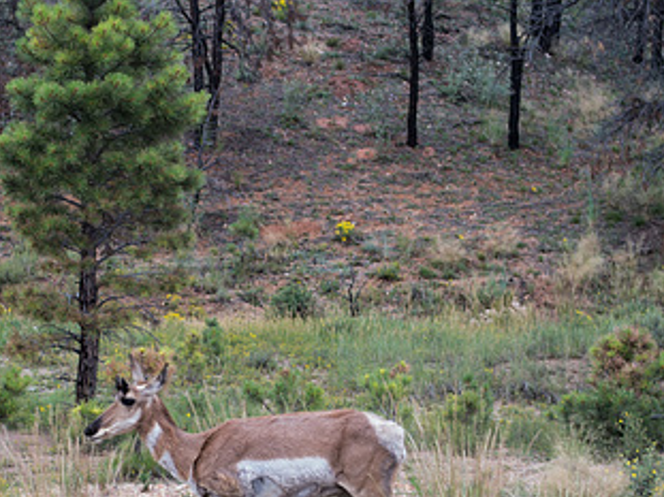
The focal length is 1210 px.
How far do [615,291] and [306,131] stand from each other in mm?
11048

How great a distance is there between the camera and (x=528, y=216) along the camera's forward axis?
26883 millimetres

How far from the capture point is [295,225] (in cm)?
2597

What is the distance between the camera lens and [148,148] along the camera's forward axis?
38.8ft

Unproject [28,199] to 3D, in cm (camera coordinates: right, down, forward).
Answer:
(-299, -49, 1181)

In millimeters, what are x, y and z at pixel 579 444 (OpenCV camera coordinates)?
(2152, 1722, 10814)

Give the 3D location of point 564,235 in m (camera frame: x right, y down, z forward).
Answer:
(4.75, -0.24, 25.67)

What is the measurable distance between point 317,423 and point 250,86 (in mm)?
27366

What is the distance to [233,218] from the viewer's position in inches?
1034

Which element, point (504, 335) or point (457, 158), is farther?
point (457, 158)

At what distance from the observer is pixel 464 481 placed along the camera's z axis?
23.0 ft

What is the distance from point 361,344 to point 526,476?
21.4 ft

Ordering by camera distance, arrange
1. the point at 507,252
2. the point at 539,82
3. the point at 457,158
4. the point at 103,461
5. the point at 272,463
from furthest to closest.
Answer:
the point at 539,82 > the point at 457,158 > the point at 507,252 > the point at 103,461 > the point at 272,463

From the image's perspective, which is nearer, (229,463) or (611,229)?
(229,463)

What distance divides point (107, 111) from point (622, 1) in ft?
44.6

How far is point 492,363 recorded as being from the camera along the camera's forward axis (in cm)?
1562

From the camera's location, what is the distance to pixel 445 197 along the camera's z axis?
1105 inches

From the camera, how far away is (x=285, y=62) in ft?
114

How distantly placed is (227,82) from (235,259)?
1067cm

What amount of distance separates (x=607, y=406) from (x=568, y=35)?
1788 cm

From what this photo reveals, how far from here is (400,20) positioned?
3849 centimetres

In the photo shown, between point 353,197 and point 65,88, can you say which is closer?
point 65,88

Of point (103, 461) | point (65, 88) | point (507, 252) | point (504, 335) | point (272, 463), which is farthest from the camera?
point (507, 252)
